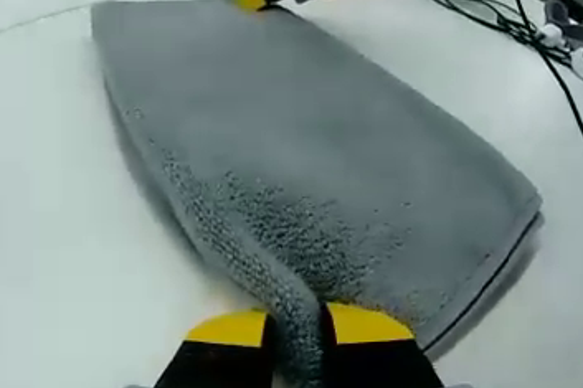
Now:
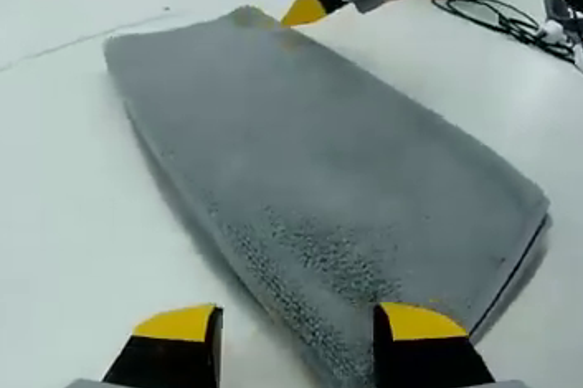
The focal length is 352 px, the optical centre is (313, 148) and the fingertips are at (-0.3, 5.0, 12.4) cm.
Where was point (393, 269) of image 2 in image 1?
[360, 254]
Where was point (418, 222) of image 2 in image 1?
[397, 207]
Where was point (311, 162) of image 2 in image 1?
[288, 135]
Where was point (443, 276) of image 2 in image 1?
[420, 265]
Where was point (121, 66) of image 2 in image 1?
[105, 34]
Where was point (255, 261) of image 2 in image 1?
[206, 223]
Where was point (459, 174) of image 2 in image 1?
[447, 161]
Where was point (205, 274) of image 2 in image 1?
[166, 245]
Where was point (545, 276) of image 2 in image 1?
[535, 275]
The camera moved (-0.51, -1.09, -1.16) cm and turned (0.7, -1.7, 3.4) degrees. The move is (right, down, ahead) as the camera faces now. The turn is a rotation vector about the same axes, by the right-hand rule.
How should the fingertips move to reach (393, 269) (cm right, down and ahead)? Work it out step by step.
Match in image 1: (360, 254)
Lens distortion: too large to triangulate
Depth by eye ≈ 14.6 cm
Right of the camera ≈ 3.6 cm
Down from the camera ≈ 5.4 cm
Offset = (right, down, depth) - fingertips = (3.6, 5.4, 14.6) - (-0.3, 5.0, 12.4) = (3.9, 0.4, 2.2) cm
Would the fingertips close on that exact spot? no
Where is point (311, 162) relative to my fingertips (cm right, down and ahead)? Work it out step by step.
Match in image 1: (288, 135)
Lens distortion: small
Without the rotation = (288, 135) rotated by (-0.7, 1.7, -3.4) degrees = (298, 141)
Disparity in y = 141 - 162 = -21 px
Pixels from centre = 141 - 148 = -7 px
Depth = (focal length * move down - pixels from centre * move ahead) / disparity = (352 * (-1.09) - (-7) * (-1.16)) / (-21) = (-383.68 - 8.12) / (-21) = -391.8 / (-21) = 18.7 cm
Right of the camera = (x - centre x) * depth / focal length = (311 - 313) * 18.7 / 352 = -0.1 cm
Down from the camera = (y - centre y) * depth / focal length = (162 - 148) * 18.7 / 352 = 0.7 cm
Offset = (right, down, depth) - fingertips = (-0.1, 0.7, 18.7) - (-0.3, 5.0, 12.4) = (0.2, -4.3, 6.3) cm
Would the fingertips close on that exact spot? no
